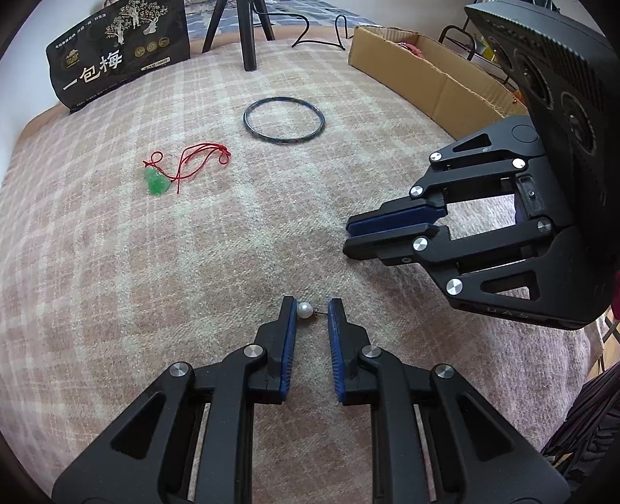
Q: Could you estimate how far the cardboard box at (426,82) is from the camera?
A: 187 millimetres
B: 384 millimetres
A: A: 187 millimetres
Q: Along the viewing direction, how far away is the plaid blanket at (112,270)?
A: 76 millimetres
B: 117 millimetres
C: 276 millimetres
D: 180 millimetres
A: B: 117 millimetres
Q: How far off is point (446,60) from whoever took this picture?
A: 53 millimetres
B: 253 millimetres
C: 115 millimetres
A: B: 253 millimetres
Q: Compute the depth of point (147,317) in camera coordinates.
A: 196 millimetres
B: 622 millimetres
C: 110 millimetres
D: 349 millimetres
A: C: 110 millimetres
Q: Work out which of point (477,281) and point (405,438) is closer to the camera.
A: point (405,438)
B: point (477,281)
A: A: point (405,438)
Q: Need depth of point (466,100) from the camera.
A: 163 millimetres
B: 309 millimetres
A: A: 163 millimetres
